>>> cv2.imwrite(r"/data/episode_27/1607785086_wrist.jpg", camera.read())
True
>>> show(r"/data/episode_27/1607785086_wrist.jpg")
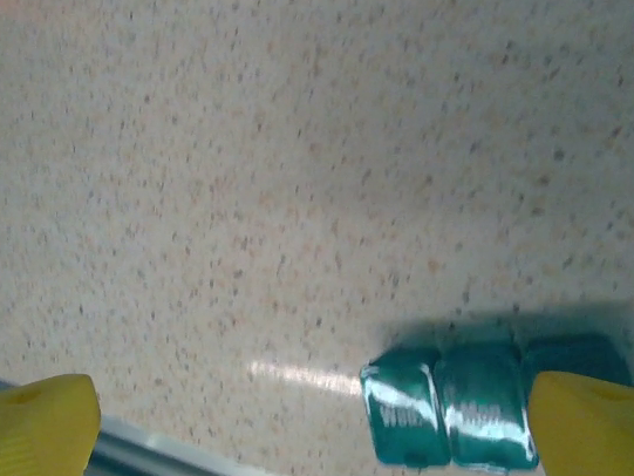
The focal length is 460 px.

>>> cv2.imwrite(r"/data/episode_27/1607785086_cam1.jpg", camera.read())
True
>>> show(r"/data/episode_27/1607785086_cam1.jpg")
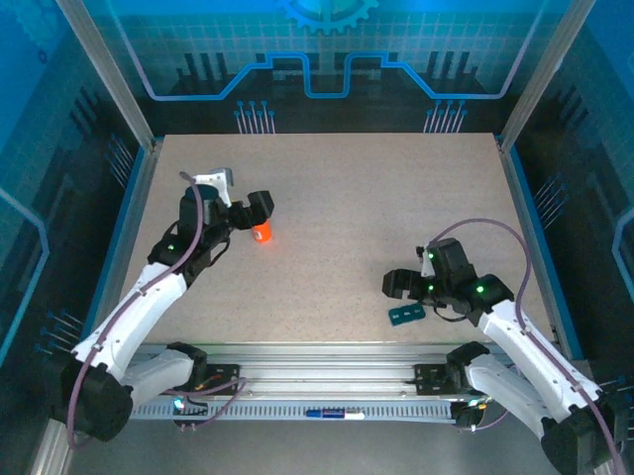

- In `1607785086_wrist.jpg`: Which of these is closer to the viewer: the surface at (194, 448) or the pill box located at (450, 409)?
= pill box located at (450, 409)
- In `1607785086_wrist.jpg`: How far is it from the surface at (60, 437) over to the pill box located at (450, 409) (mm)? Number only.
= 126
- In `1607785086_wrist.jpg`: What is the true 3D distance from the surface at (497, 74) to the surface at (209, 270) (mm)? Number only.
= 160
